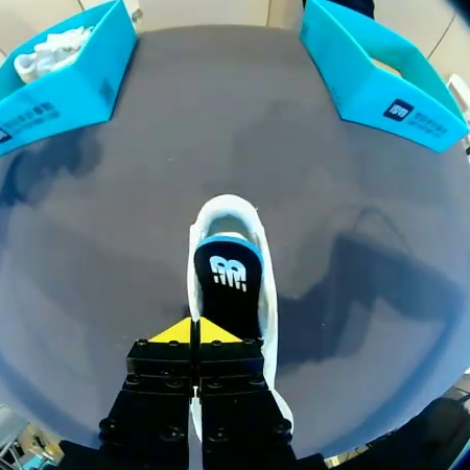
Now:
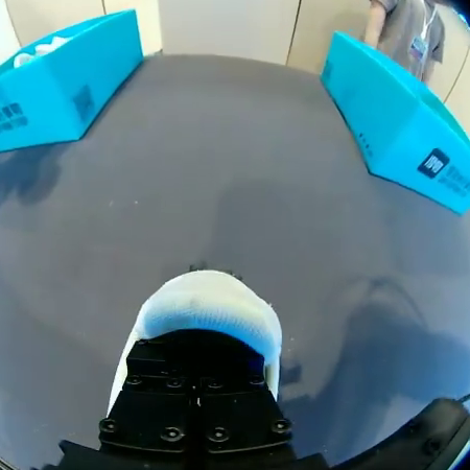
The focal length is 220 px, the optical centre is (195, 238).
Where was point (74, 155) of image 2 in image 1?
[109, 131]
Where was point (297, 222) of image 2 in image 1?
[282, 160]
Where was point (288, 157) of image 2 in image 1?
[273, 112]
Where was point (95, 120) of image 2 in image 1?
[116, 102]
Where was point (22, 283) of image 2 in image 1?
[93, 233]
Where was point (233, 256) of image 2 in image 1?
[241, 185]
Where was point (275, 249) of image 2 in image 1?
[268, 178]
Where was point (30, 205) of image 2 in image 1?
[83, 176]
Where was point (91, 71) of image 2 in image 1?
[105, 64]
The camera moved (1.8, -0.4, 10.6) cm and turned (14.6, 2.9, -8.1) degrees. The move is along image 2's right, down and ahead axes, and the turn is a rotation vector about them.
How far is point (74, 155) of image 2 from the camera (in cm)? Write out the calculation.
Same point in image 1: (109, 131)
Lens distortion: too large to triangulate
Estimated depth: about 24.3 cm
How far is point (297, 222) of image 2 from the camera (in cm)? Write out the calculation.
Same point in image 1: (282, 160)
Lens distortion: too large to triangulate
Estimated depth: about 19.8 cm
